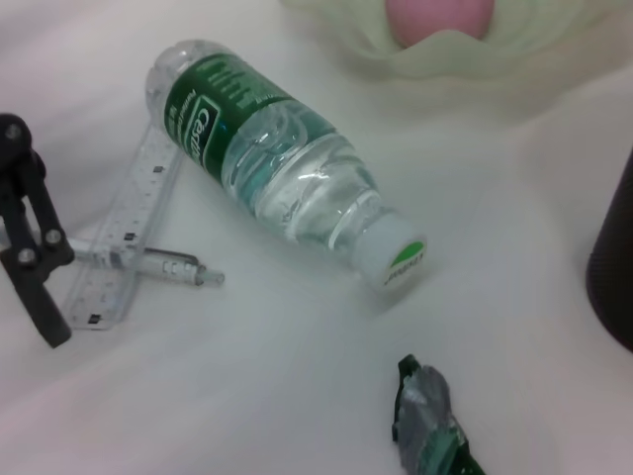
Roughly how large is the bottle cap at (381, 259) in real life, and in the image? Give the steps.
True size ≈ 3.0 cm
Edge pixels: (364, 277), (413, 228)
Size in the image = √((413 - 364)² + (277 - 228)²) = 69 px
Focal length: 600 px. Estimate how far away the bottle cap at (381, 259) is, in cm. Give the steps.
Depth = focal length × true size / size in the image = 600 × 3.0 / 69 = 26.1 cm
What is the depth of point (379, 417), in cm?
25.6
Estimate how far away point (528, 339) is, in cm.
26.5
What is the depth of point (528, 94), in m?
0.345
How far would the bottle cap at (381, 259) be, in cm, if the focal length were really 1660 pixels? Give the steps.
Depth = focal length × true size / size in the image = 1660 × 3.0 / 69 = 72.2 cm
